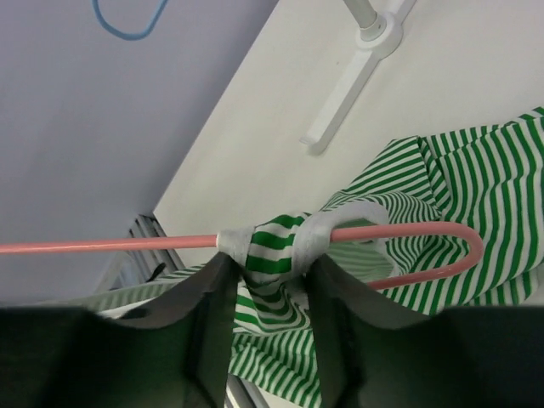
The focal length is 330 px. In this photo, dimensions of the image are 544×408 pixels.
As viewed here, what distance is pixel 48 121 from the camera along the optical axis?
58.6 centimetres

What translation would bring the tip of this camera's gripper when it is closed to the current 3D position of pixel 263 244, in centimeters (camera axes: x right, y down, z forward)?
(-0.3, -0.4, -1.0)

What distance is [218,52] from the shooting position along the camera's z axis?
2.255 feet

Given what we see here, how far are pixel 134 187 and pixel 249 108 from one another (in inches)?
12.68

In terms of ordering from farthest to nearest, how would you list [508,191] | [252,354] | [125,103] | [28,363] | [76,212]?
[76,212]
[125,103]
[252,354]
[508,191]
[28,363]

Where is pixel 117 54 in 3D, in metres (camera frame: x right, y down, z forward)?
(-0.284, -0.275, 0.593)

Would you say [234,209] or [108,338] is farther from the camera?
[234,209]

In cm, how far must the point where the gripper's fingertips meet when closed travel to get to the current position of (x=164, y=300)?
7.0

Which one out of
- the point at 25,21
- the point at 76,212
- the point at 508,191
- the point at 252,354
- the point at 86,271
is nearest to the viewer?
the point at 508,191

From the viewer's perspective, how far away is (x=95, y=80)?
59.4 cm

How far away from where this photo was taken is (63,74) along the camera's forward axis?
565 millimetres

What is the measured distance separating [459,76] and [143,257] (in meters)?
0.64

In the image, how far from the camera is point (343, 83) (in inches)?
18.01

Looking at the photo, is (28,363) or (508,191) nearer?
(28,363)

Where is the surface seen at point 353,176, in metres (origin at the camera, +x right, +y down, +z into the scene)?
(0.099, -0.040, 0.426)

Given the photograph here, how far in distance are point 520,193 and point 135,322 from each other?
32.9 centimetres

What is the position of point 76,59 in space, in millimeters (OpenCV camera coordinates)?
(-340, -253, 564)

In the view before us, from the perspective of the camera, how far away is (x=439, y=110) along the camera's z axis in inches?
14.87

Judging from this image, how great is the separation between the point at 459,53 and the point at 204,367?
1.437ft

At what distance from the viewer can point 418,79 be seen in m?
0.41

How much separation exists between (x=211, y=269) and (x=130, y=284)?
68.0cm

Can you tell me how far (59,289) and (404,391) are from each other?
900 mm

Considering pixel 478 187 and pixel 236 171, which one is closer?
pixel 478 187

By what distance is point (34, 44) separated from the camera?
0.53 m

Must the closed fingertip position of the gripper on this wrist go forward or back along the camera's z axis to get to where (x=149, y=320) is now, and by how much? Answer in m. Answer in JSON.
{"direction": "back", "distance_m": 0.082}

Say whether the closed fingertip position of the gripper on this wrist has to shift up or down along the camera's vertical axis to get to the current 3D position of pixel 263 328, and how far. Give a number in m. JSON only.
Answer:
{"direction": "down", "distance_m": 0.039}

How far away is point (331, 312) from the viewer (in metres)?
0.08
